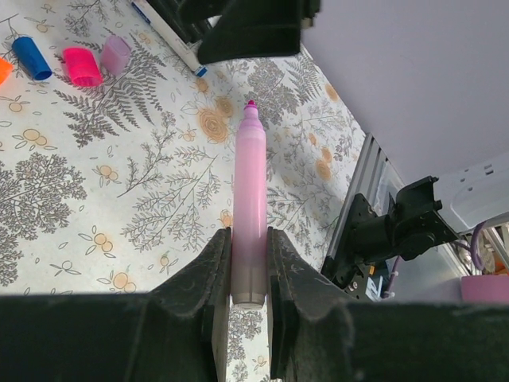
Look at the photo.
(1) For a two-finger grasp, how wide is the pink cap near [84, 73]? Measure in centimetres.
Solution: 3 cm
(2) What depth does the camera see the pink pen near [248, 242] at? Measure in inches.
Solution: 5 in
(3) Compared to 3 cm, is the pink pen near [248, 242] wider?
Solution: no
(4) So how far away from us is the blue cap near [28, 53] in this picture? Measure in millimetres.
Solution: 270 mm
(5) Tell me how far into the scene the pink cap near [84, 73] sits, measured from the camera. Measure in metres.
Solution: 0.30 m
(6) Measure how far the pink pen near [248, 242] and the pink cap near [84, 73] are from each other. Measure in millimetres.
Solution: 256 mm
